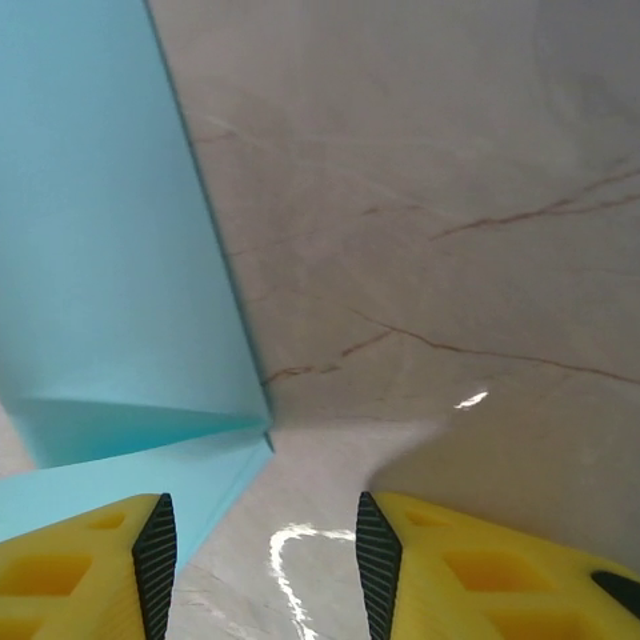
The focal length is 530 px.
Prompt: What would it take, sideways and vertically, for the arm to point at the thin light turquoise paper sheet at pixel <18, 123>? Tell me briefly.
Response: Correction is 4.8 cm left and 6.3 cm up.

Prompt: How far does the TCP still need to travel forward to reach the level of the thin light turquoise paper sheet at pixel <18, 123>? Tell me briefly.
Response: About 3.9 cm along the axis.

